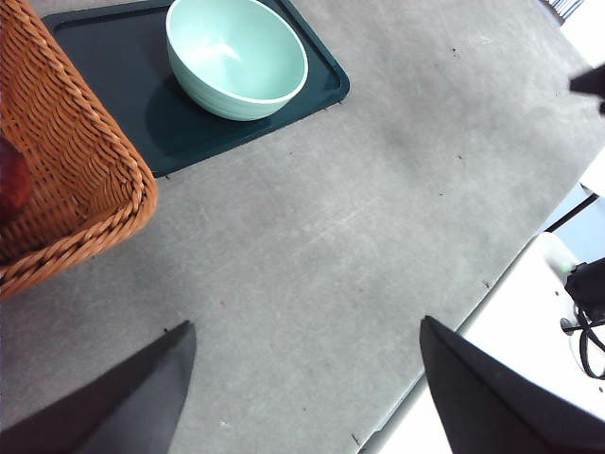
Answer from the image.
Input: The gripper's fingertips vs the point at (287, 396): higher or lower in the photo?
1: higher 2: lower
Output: 1
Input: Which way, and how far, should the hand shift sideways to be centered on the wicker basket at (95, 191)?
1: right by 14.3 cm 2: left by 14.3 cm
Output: 2
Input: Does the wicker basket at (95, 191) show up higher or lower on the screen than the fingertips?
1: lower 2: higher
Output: 2
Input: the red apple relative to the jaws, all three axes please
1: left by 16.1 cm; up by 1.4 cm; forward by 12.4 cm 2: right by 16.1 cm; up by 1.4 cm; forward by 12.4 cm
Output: 1
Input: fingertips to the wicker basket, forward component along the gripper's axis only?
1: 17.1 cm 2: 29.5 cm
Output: 1
